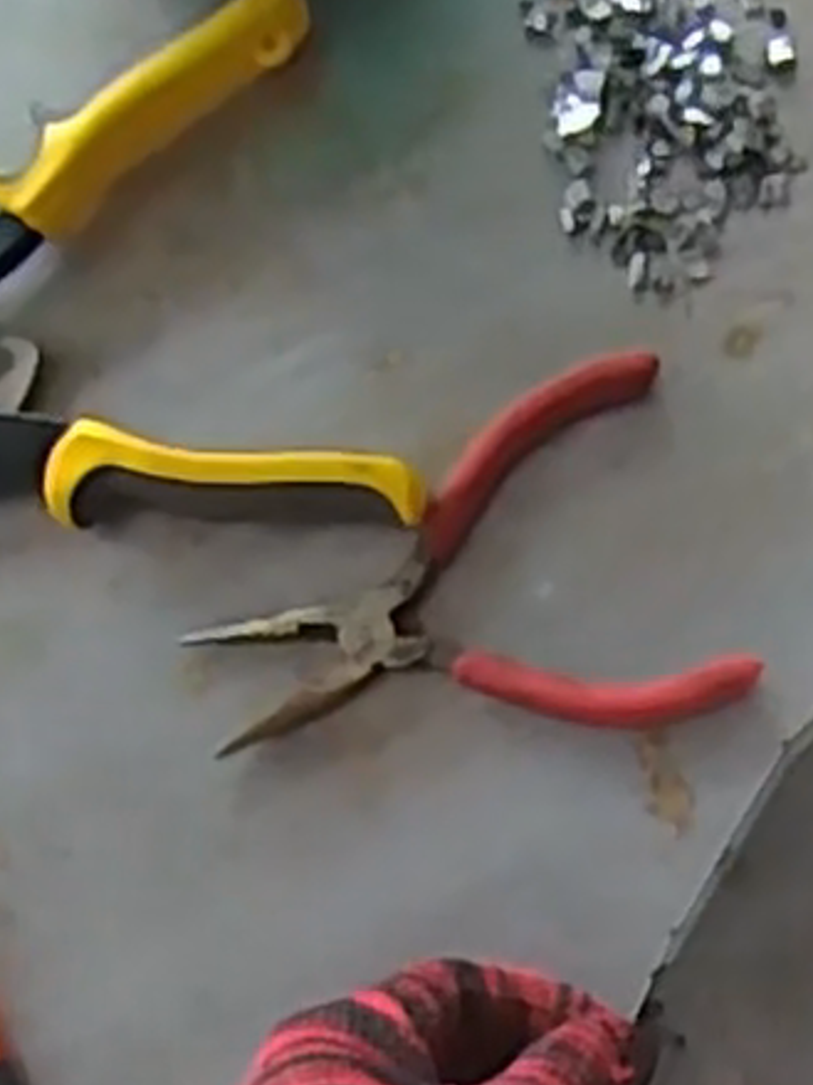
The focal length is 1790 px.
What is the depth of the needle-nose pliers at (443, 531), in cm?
49.6
